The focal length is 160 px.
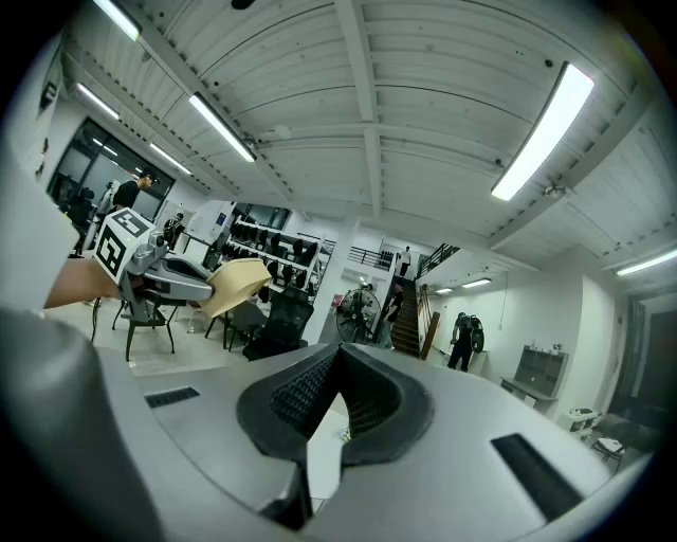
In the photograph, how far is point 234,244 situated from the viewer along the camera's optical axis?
9.373ft

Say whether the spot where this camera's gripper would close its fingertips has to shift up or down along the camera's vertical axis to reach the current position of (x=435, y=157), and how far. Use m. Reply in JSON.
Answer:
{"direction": "up", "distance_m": 1.267}

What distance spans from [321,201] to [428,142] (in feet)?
7.823

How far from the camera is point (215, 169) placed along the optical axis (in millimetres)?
3198

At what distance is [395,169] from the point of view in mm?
1865

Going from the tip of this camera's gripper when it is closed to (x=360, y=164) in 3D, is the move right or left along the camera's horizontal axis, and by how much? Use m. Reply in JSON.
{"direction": "right", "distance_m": 0.312}

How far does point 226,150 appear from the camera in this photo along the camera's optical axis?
235.4 centimetres

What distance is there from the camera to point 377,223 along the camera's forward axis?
2932 mm

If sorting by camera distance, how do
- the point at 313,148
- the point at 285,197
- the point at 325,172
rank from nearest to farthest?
the point at 313,148 → the point at 325,172 → the point at 285,197

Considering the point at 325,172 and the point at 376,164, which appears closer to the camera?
the point at 376,164

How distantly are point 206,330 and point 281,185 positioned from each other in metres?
3.103

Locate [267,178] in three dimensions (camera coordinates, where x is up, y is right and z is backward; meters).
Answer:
(1.737, -1.405, -2.782)

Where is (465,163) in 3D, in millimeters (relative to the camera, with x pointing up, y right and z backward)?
(1120, 1389, -1290)

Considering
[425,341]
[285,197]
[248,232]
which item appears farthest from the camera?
[425,341]

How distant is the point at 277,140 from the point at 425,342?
5.495m

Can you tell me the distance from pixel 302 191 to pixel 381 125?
2491 mm

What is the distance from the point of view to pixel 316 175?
257.2 centimetres

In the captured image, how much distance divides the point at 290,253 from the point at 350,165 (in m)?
1.722

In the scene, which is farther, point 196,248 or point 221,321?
point 221,321

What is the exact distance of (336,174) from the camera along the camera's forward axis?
2.377 m

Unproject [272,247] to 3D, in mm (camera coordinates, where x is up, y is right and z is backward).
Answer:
(327, -1121, -2601)

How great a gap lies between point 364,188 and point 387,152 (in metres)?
0.893

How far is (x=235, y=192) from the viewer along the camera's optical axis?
13.406 ft

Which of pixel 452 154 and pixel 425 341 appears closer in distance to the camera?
pixel 452 154

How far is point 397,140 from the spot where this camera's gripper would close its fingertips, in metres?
2.054

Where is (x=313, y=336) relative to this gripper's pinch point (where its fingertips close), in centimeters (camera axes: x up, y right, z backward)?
(-115.2, -42.0, -251.7)

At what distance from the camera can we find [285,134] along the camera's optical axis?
1.502m
